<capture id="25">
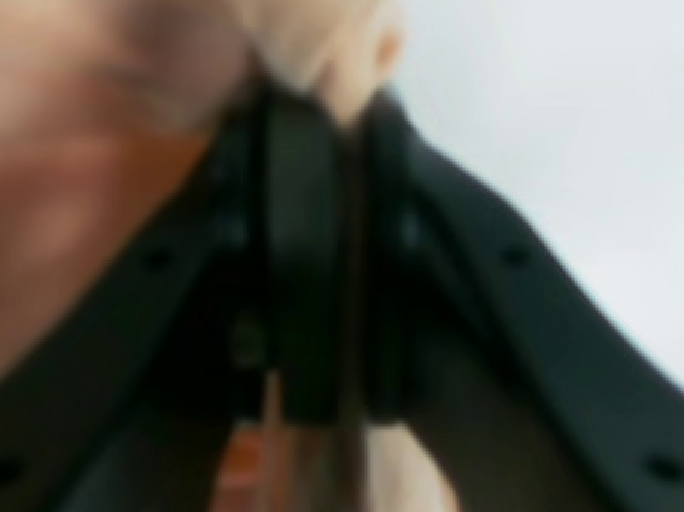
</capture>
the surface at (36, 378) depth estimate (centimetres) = 7.0
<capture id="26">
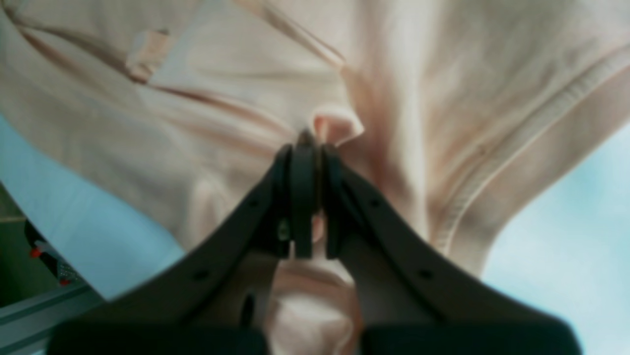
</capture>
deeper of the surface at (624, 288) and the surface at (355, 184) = surface at (624, 288)
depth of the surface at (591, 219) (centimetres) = 13.0
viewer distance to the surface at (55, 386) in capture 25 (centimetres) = 6.9
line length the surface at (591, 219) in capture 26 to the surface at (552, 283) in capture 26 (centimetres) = 3.6
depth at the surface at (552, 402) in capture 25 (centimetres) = 6.7
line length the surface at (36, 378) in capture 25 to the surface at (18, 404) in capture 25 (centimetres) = 0.3
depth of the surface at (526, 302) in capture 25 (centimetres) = 7.8
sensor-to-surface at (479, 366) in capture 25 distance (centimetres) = 8.0
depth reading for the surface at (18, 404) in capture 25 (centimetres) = 6.7
